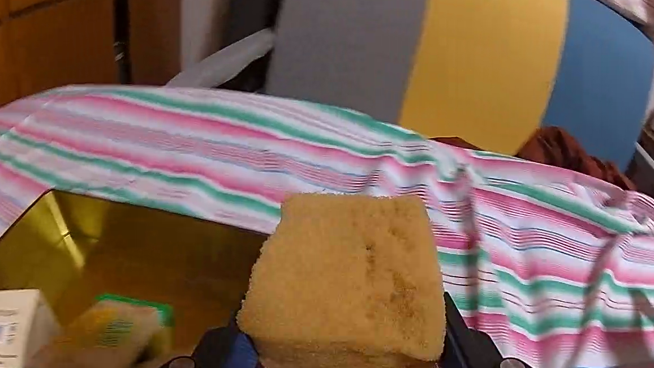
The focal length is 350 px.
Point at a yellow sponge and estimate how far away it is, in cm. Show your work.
Location: (342, 304)
Opposite edges: (249, 288), (442, 293)
Apparent size = sqrt((442 - 249)^2 + (293 - 288)^2) = 193 px
Actual size ≈ 6.0 cm
Distance from the camera = focal length * actual size / apparent size = 350 * 6.0 / 193 = 10.9 cm
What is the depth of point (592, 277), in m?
0.286
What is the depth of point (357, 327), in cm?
9.4
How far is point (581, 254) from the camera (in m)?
0.323
